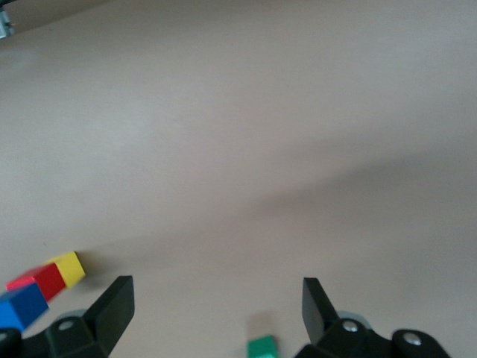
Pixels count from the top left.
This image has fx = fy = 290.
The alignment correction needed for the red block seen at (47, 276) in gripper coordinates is 29 centimeters left and 12 centimeters down.
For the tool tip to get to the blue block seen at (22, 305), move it 29 centimeters left, 14 centimeters down and 22 centimeters forward.
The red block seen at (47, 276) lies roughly 42 centimeters from the fingertips.
